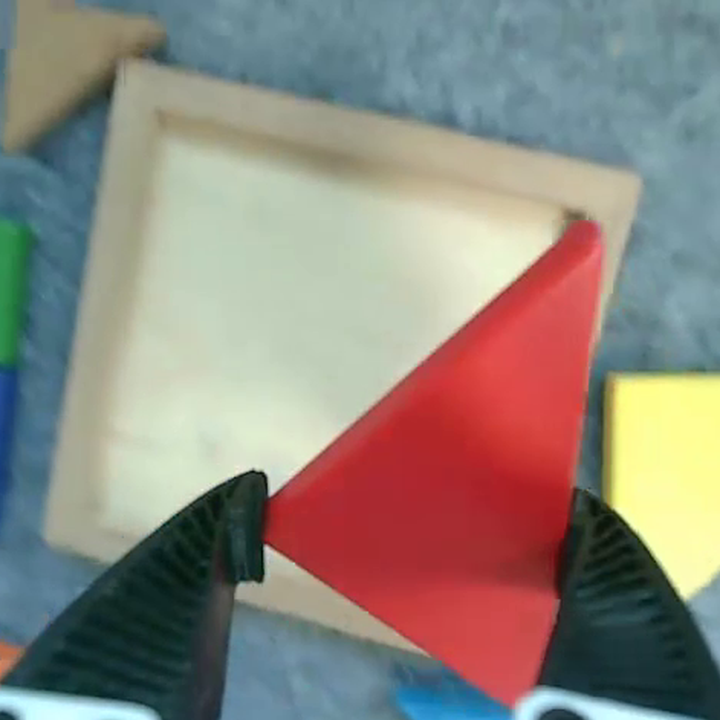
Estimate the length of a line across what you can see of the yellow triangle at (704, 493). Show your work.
Physical size ≈ 5.0 cm
Edge pixels: (704, 373), (704, 587)
Apparent size = 587 - 373 = 214 px
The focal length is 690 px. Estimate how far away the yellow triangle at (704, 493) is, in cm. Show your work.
Distance = focal length * physical size / apparent size = 690 * 5.0 / 214 = 16.1 cm
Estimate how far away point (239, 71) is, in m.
0.166
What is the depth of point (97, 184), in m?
0.173
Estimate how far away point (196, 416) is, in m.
0.177
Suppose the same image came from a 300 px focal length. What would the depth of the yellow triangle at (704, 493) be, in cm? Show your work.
Distance = focal length * physical size / apparent size = 300 * 5.0 / 214 = 7.0 cm
